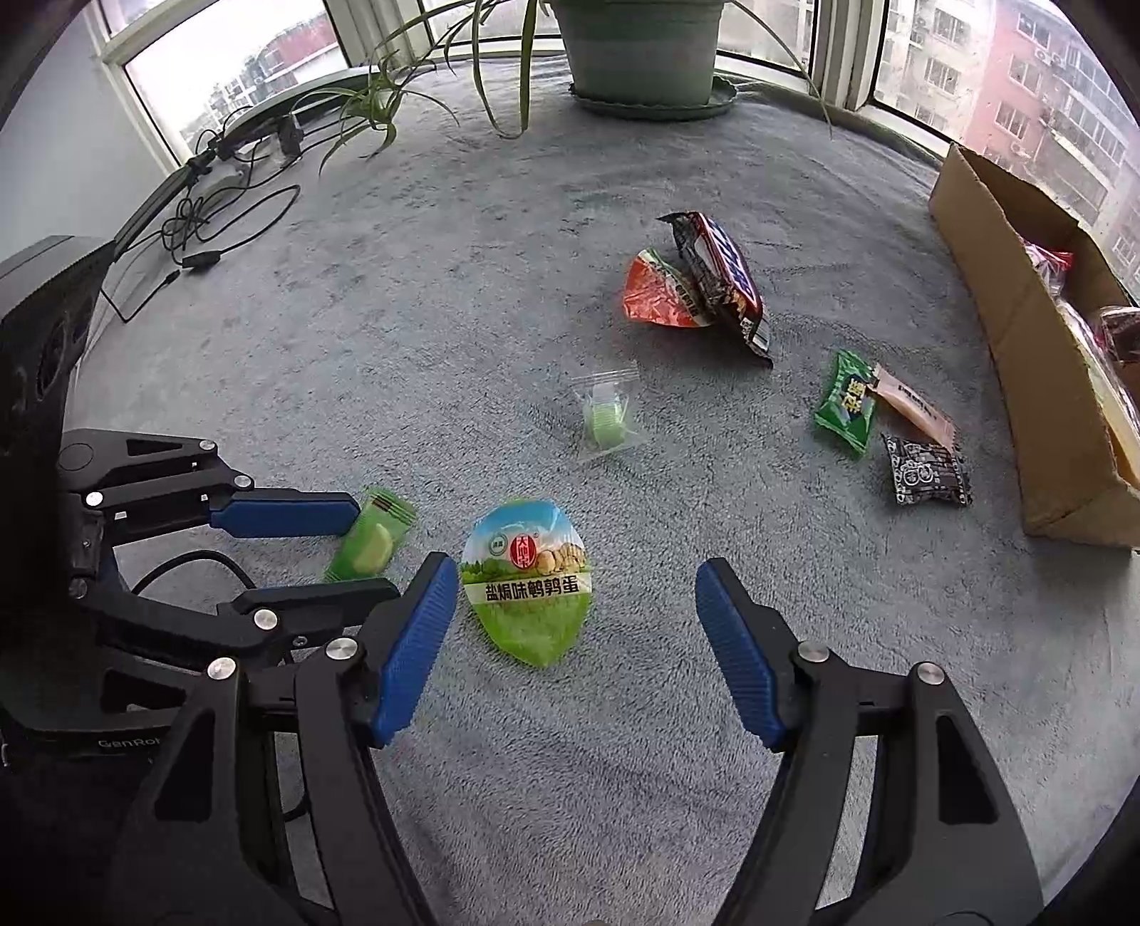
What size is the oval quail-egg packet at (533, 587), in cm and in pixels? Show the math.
True span ≈ 4.8 cm
Edge pixels: (490, 511), (568, 649)
Span in the image = sqrt((568 - 490)^2 + (649 - 511)^2) = 159 px
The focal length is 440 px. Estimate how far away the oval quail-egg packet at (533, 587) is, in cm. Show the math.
Distance from the camera = focal length * true span / span in the image = 440 * 4.8 / 159 = 13.3 cm
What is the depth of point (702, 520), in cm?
14.1
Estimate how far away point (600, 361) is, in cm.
17.4
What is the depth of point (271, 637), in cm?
8.5
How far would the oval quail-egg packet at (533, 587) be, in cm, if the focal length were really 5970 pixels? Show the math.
Distance from the camera = focal length * true span / span in the image = 5970 * 4.8 / 159 = 180.2 cm
